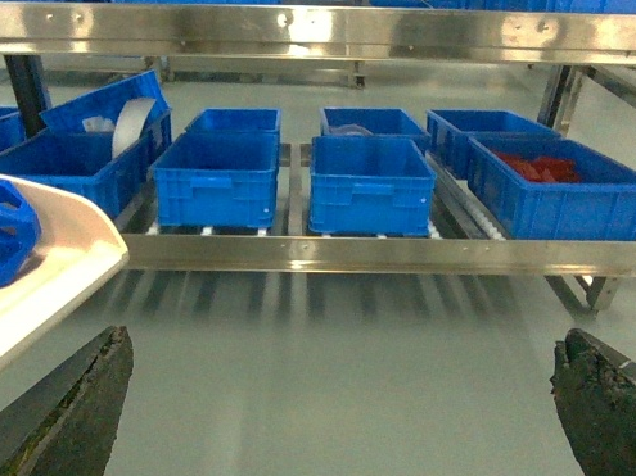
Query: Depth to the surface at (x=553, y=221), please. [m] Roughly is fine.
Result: Depth: 1.4 metres.
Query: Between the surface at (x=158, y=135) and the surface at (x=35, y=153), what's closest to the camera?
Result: I'd say the surface at (x=35, y=153).
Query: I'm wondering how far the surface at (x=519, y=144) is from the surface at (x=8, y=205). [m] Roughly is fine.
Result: roughly 1.7 metres
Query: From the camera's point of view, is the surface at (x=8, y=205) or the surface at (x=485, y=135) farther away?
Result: It would be the surface at (x=485, y=135).
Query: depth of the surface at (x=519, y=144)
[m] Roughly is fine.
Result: 1.7 metres from the camera.
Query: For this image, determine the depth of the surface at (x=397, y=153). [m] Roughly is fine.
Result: About 1.7 metres.
